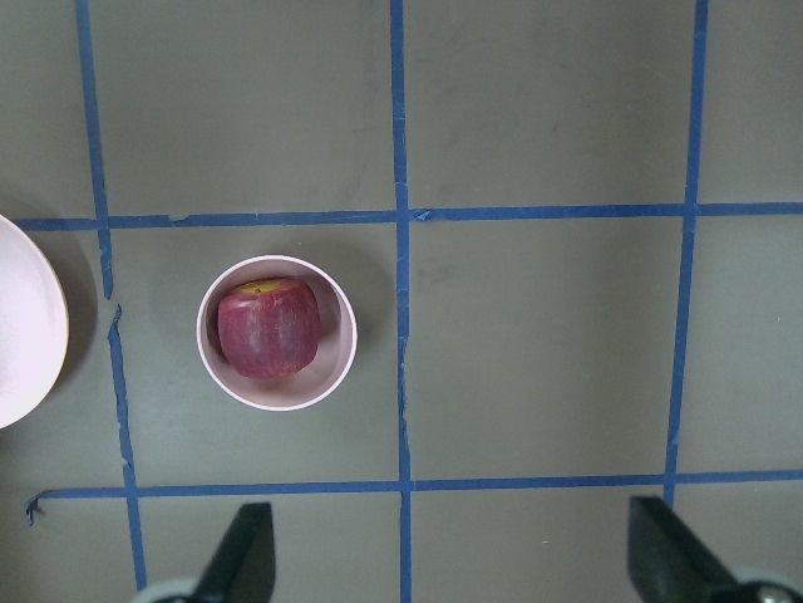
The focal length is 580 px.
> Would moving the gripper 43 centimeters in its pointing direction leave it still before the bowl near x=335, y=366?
no
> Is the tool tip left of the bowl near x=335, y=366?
no
